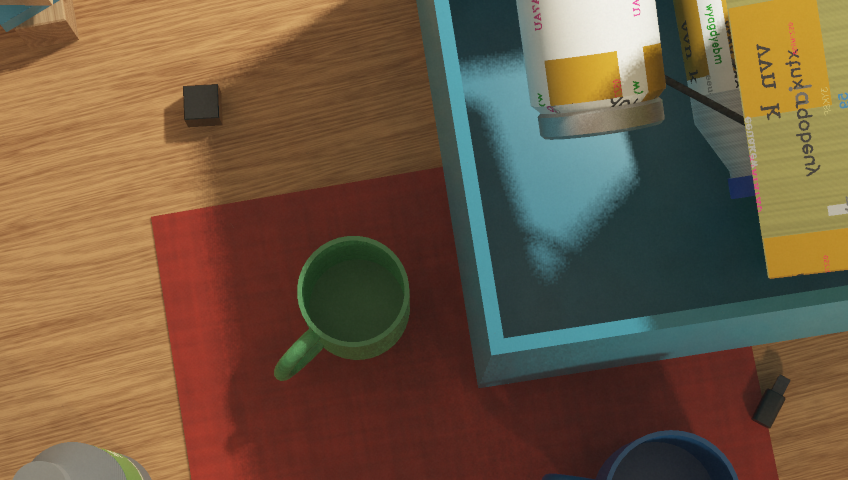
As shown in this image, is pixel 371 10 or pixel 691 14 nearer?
pixel 691 14

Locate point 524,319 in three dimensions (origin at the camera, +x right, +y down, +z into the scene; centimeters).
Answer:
(6.7, 5.3, 123.0)

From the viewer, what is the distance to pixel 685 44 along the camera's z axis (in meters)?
1.165

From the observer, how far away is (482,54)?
1259 mm

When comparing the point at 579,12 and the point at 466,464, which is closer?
the point at 579,12

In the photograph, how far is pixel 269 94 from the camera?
125.9 cm

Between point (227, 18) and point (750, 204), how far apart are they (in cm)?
37.6

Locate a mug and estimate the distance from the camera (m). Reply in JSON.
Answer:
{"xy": [349, 303], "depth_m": 1.230}

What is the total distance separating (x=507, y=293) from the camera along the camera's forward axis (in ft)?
4.045

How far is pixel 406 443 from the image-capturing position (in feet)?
4.002

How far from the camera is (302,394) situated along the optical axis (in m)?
1.225

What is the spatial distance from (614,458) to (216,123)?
0.349m

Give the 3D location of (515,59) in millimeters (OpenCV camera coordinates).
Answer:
(62, -123, 1259)

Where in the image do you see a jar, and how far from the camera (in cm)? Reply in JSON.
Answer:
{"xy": [592, 65], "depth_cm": 103.8}

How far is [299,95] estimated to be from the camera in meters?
1.259

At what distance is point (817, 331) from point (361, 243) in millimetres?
300

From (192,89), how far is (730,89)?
1.165ft

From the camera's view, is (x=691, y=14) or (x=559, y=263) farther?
(x=559, y=263)

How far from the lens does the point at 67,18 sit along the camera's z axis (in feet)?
4.018
